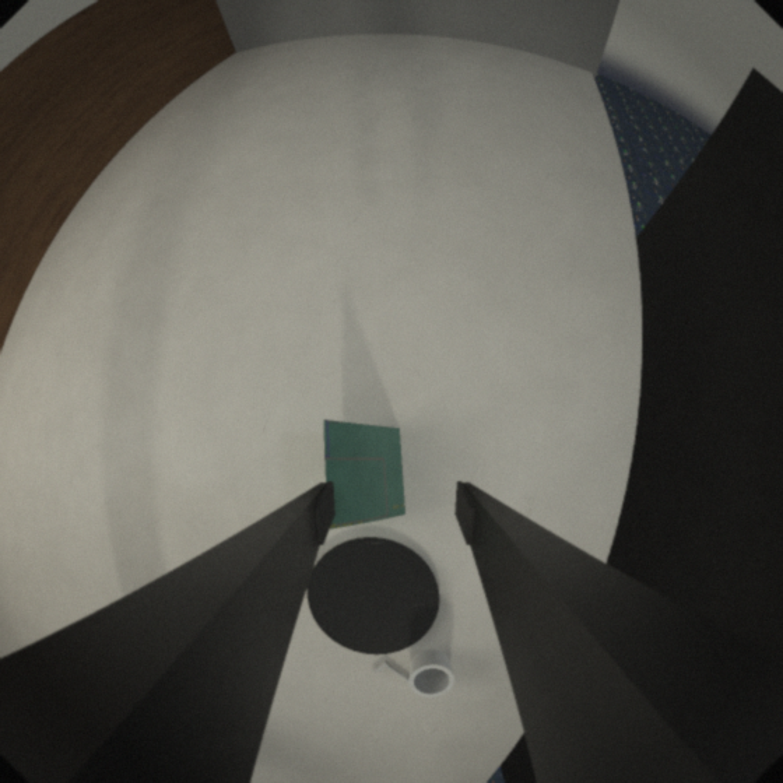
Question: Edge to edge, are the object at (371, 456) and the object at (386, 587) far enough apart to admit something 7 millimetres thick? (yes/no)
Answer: Yes

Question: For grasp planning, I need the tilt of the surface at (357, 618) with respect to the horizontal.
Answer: 0 deg

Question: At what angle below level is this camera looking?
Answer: 75 deg

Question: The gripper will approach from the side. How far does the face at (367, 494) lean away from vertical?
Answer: 36 deg

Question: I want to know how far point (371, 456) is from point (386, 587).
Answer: 94 millimetres

